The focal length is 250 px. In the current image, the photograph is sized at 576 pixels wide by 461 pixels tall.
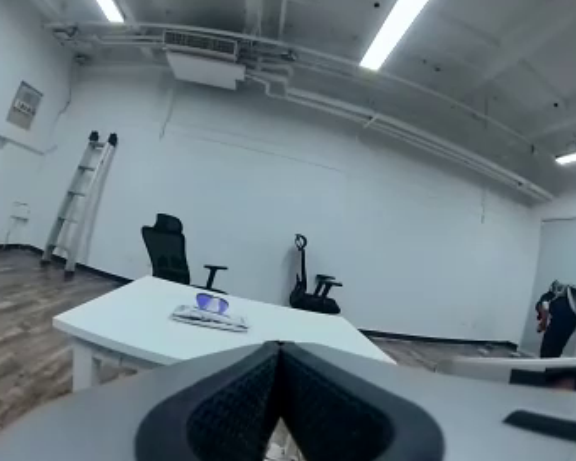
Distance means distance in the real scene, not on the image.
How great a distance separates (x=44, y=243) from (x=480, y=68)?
6341 millimetres

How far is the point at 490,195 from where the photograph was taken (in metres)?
3.68

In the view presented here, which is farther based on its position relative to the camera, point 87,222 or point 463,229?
point 463,229

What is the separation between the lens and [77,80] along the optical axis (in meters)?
2.88

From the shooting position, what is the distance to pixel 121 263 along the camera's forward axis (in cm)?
295.2

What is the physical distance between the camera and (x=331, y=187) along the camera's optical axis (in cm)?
331.5

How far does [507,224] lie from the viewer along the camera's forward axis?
3707mm

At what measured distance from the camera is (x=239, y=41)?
7.801ft

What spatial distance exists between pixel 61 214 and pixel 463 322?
5970 mm

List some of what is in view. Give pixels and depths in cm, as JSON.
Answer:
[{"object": "pack", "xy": [207, 316], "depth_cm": 68.6}]

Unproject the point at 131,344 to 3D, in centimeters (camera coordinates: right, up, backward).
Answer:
(-32.3, -24.1, -45.7)

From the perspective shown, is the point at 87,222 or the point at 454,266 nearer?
the point at 87,222

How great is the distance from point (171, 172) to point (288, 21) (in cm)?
236.6

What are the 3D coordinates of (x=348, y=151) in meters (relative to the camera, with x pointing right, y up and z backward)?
(0.825, 1.071, -3.366)

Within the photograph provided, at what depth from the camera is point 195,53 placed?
2.45m

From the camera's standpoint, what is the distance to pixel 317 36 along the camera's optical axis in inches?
106.85

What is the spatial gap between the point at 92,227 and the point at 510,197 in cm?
665.4
